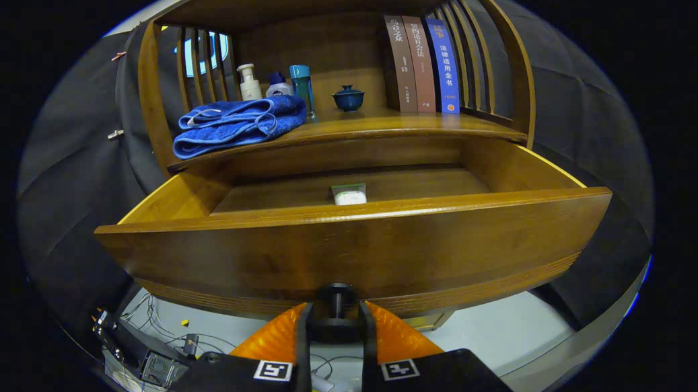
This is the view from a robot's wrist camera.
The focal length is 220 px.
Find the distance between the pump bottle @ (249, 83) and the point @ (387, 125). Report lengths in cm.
34 cm.
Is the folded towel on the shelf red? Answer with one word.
No
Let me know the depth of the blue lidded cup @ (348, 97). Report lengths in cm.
40 cm.
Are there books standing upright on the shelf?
Yes, several books are standing upright on the right side of the shelf.
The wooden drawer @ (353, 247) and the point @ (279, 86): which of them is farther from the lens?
The point @ (279, 86).
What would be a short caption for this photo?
Open wooden drawer below a shelf
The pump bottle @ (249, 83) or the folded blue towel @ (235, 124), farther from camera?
The pump bottle.
